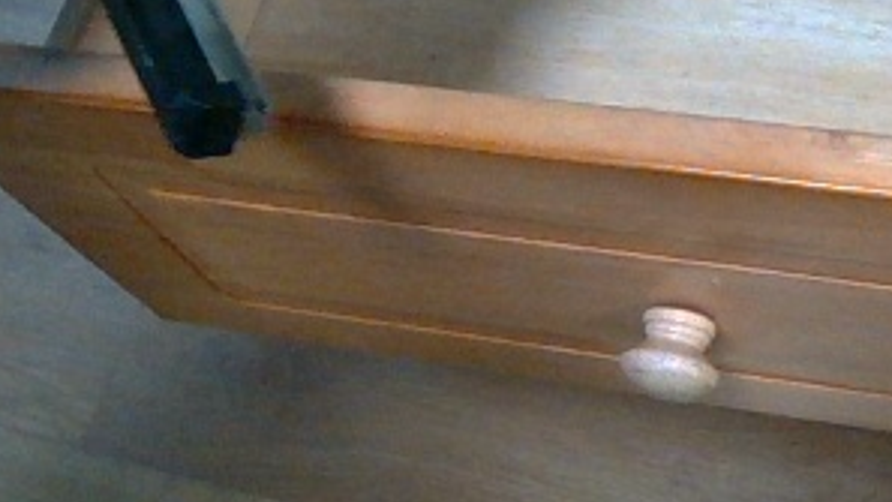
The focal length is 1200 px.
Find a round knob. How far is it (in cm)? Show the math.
Location: (665, 368)
Edges: (671, 308), (671, 401)
Size in pixels = 401 - 308 = 93 px
Actual size ≈ 2.3 cm
Depth = focal length · actual size / size in pixels = 1200 · 2.3 / 93 = 29.7 cm
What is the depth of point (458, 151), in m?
0.249
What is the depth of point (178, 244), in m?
0.333
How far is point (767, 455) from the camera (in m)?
0.621
